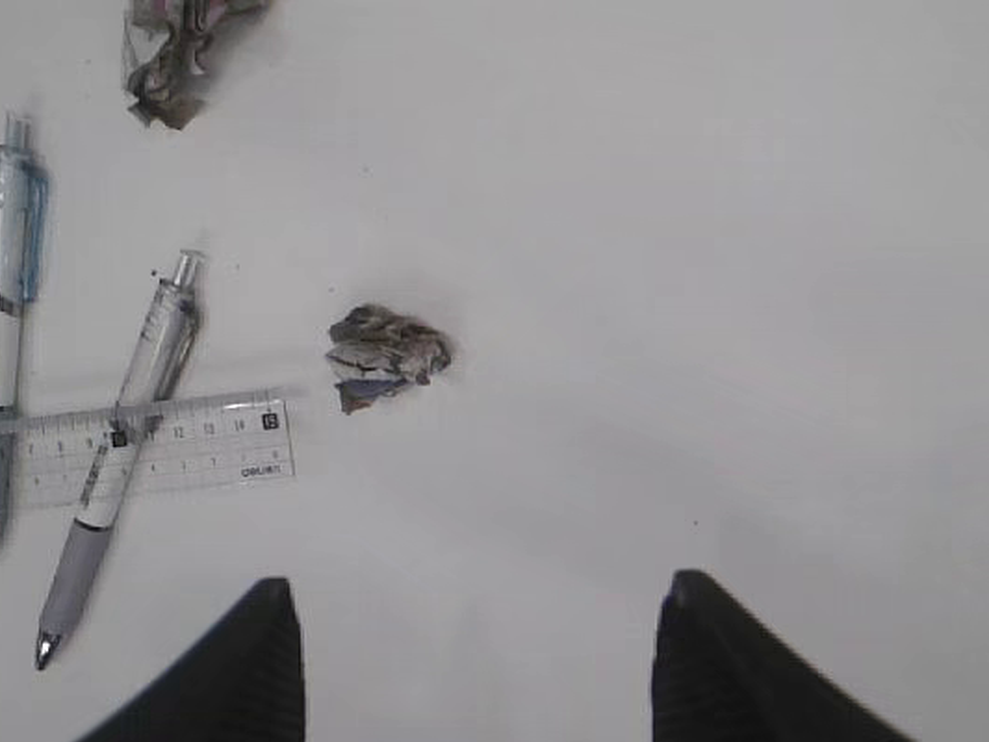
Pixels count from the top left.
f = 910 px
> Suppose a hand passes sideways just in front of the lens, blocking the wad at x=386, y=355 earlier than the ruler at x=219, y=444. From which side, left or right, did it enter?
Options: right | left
right
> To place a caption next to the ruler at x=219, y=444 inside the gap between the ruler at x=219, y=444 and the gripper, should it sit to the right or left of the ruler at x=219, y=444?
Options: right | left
right
